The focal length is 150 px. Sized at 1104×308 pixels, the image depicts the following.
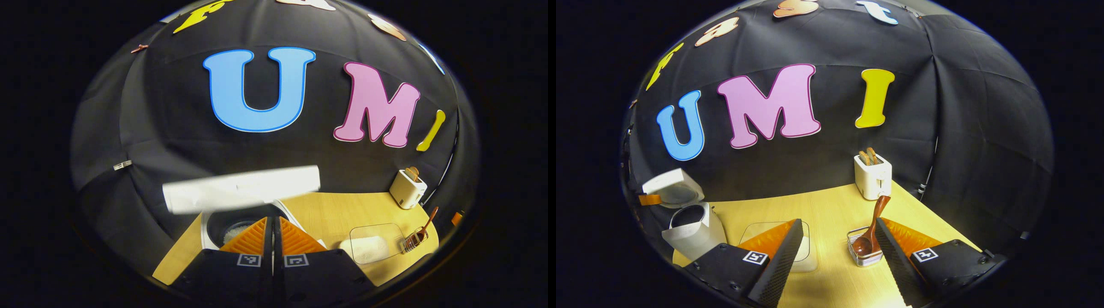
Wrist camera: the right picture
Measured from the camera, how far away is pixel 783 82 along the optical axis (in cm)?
42.7

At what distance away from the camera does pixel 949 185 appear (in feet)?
1.712

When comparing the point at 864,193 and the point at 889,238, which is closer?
the point at 889,238

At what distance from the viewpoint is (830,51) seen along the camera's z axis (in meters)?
0.421

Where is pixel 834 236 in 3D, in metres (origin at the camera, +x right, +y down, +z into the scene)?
(0.012, 0.306, 0.410)

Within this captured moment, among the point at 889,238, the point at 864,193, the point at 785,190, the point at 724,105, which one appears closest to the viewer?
the point at 889,238

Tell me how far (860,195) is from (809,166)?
0.278 m

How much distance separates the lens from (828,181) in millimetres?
705

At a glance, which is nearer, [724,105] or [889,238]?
[889,238]

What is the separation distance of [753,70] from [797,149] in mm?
390

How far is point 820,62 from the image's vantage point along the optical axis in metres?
0.436

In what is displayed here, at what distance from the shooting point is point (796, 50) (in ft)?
1.270

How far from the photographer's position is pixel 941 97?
524mm

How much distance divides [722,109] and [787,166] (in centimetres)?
38.2

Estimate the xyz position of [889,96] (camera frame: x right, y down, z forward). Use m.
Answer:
(0.268, -0.296, 0.577)

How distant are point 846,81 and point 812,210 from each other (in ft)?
1.971

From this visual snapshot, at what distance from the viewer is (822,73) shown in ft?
1.496

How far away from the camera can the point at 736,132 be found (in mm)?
459

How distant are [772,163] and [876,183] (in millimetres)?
430

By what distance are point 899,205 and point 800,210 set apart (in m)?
0.415

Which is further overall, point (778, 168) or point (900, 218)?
point (778, 168)

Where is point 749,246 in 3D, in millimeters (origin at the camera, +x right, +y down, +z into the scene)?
(-62, 78, 78)

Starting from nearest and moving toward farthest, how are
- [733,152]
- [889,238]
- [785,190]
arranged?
[889,238]
[733,152]
[785,190]
